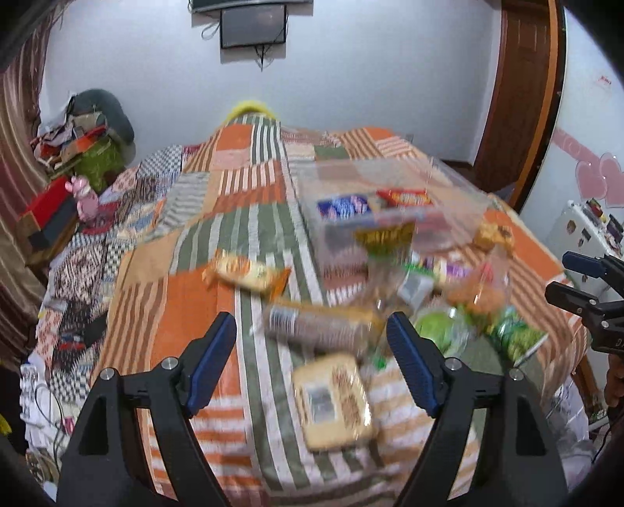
Between the spot at 151,160 and the biscuit roll at 320,324, the one more in the foreground is the biscuit roll at 320,324.
The real-world distance between the biscuit roll at 320,324 and the spot at 490,123 is approximately 248.7cm.
Along the camera's viewing axis, the spot at 350,167 is 36.6cm out.
The estimated distance from the spot at 117,183 to the spot at 130,229 is 55.9cm.
